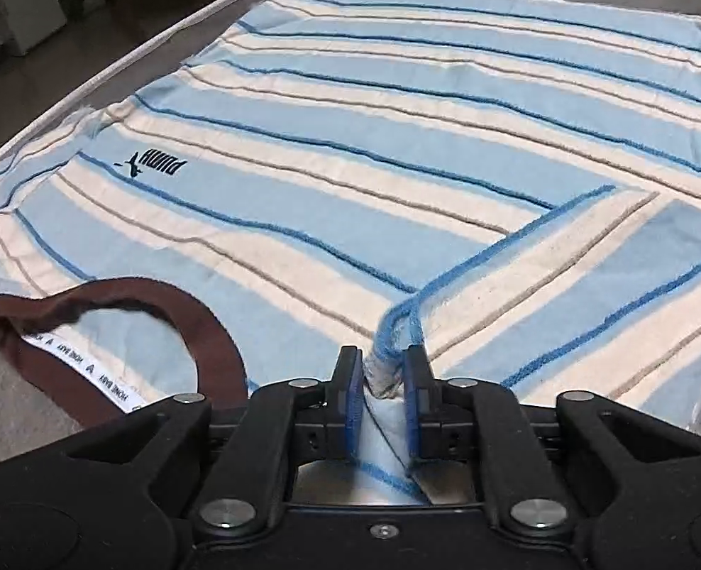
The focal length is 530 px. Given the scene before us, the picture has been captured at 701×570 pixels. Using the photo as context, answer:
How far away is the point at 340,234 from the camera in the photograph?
0.770ft

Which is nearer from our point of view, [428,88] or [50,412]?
[50,412]

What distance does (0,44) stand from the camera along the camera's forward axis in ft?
11.304

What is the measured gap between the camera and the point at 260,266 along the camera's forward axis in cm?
23.0

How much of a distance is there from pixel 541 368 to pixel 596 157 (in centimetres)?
12.4

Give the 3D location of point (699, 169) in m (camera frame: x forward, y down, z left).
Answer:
(0.217, -0.054, -0.171)

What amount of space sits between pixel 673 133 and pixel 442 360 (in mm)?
182

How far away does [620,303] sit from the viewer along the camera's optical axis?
17.9 centimetres

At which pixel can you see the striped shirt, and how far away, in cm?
(384, 155), 26.7 cm

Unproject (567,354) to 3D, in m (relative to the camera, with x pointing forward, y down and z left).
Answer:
(0.172, 0.025, -0.074)

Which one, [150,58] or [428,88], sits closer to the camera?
[428,88]

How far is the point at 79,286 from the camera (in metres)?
0.244

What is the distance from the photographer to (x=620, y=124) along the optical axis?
24.9cm

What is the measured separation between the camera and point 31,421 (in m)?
0.209

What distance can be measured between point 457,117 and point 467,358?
0.151 metres

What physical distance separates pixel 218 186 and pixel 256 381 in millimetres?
130

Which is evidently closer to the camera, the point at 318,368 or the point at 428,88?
the point at 318,368

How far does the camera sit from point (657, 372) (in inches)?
6.16
